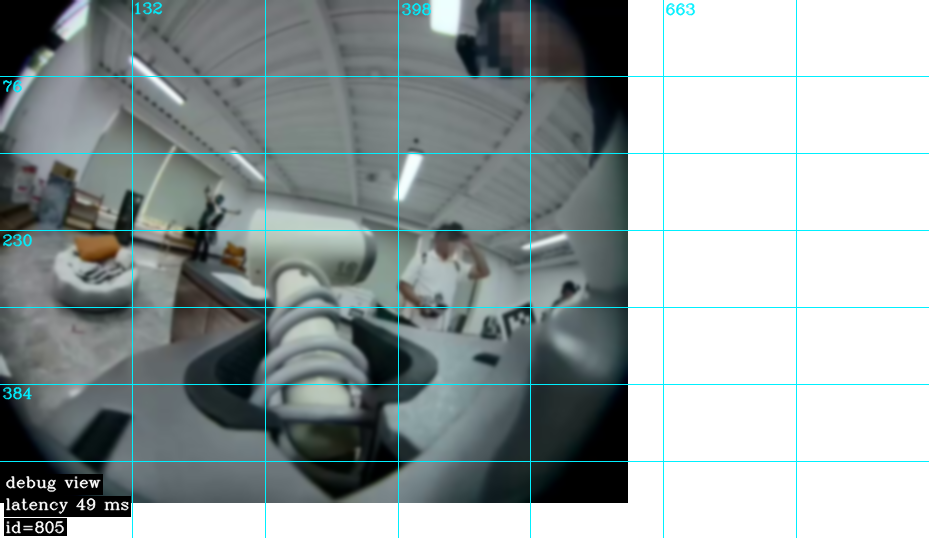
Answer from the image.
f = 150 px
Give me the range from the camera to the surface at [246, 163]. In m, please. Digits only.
2.8
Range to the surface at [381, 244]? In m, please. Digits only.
3.6
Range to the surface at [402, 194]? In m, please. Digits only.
2.2
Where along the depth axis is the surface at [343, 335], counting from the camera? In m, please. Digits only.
2.4
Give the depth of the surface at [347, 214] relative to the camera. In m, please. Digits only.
3.9
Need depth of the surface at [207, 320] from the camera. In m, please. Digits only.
0.7
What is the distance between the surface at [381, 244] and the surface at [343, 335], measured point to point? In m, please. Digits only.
2.4
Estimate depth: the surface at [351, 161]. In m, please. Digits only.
2.1
